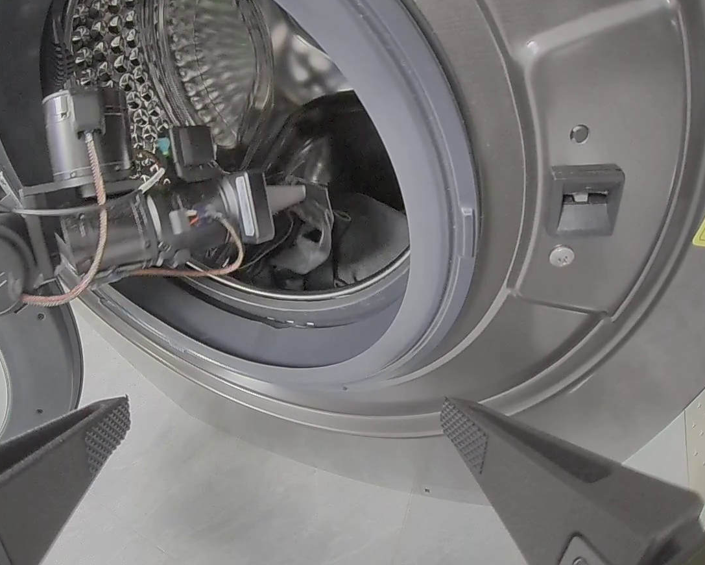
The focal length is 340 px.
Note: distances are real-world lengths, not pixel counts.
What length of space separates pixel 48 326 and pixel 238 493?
1.289ft

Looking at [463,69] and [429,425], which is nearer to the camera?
[463,69]

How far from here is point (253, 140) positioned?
0.44 m

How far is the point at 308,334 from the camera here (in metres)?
0.27

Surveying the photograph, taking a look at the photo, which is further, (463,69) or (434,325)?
(434,325)

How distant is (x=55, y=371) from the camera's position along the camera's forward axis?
269 millimetres

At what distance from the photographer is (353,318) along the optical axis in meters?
0.24

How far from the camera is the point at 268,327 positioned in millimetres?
293

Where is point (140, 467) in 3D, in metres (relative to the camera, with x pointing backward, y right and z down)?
(-0.525, -0.378, 0.370)

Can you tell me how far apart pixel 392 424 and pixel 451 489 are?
0.20m

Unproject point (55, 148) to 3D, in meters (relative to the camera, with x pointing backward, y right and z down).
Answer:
(-0.136, -0.169, -0.074)

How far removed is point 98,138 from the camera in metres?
0.15

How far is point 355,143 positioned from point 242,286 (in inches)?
9.03

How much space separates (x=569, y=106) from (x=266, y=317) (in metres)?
0.28

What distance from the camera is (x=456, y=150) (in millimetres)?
89

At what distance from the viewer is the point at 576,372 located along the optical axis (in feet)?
0.48

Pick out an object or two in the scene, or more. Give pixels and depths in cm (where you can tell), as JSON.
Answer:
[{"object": "dark garment", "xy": [323, 236]}, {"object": "machine", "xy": [282, 410], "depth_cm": 30.9}]

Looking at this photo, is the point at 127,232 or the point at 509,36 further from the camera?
the point at 127,232
